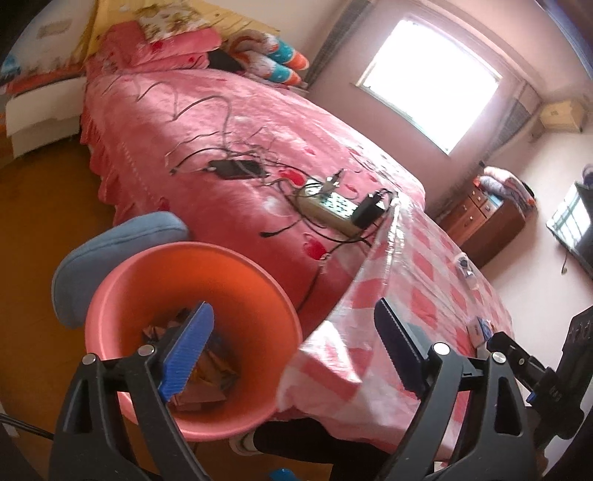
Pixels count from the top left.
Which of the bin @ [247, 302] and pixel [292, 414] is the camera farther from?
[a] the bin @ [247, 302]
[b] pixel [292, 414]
[a]
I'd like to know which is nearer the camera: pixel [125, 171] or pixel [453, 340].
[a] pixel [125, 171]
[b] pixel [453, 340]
[b]
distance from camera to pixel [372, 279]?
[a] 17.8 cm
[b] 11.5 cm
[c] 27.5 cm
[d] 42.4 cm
[c]
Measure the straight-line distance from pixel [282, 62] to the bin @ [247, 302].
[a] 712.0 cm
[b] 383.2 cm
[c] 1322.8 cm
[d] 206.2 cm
[d]
